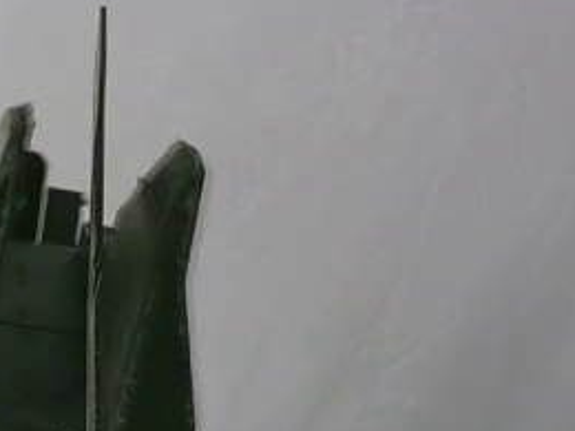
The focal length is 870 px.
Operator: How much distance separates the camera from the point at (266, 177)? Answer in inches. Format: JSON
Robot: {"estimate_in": 27}
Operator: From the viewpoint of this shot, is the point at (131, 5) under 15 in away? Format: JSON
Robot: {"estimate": false}
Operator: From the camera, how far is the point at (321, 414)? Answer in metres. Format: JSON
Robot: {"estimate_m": 0.70}
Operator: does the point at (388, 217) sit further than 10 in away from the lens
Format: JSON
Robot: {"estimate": true}
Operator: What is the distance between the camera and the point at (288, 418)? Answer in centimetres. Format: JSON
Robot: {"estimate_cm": 70}
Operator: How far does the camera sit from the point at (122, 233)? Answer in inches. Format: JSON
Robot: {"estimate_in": 9}
